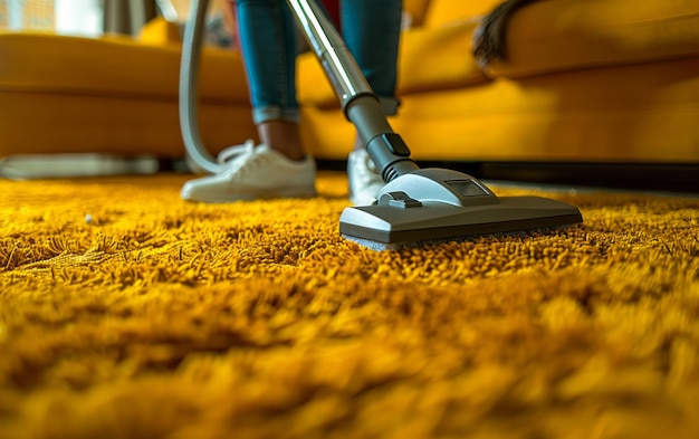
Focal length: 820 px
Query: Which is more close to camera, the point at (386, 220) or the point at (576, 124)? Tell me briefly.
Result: The point at (386, 220) is in front.
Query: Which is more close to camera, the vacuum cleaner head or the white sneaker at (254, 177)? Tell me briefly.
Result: The vacuum cleaner head is in front.
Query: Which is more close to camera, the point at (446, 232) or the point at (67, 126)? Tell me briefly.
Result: The point at (446, 232) is in front.
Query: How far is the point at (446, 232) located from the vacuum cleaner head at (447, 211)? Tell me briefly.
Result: About 2.5 centimeters, straight-line.
